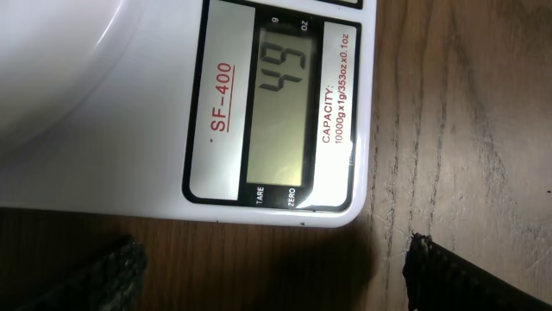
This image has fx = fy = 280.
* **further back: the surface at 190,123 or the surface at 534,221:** The surface at 534,221.
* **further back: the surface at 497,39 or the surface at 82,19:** The surface at 497,39.
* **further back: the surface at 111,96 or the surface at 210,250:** The surface at 210,250.
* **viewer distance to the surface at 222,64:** 9.3 centimeters.
